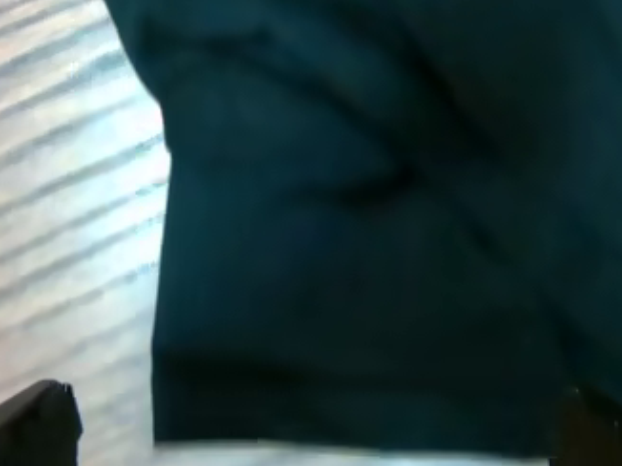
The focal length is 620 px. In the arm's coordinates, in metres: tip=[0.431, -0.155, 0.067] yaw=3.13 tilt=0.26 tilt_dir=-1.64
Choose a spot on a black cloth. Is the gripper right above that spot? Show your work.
Black cloth: pixel (533, 69)
Spot straight below the gripper: (309, 278)
Error right in the picture ~ 0.055 m
Error up in the picture ~ 0.055 m
Picture right, in the arm's axes = (cos(yaw), sin(yaw)) = (cos(3.13), sin(3.13)) = (-1.000, 0.012)
Picture up, in the arm's axes = (-sin(yaw), cos(yaw)) = (-0.012, -1.000)
Move = error right * picture right + error up * picture up = 0.055 * (-1.000, 0.012) + 0.055 * (-0.012, -1.000) = (-0.056, -0.054) m
Goal = tip + move = (0.431, -0.155) + (-0.056, -0.054) = (0.375, -0.209) m
Distance to move = sqrt((-0.056)**2 + (-0.054)**2) = 0.078 m
Lined up (within 0.02 m)? 0.078 >= 0.02, so no
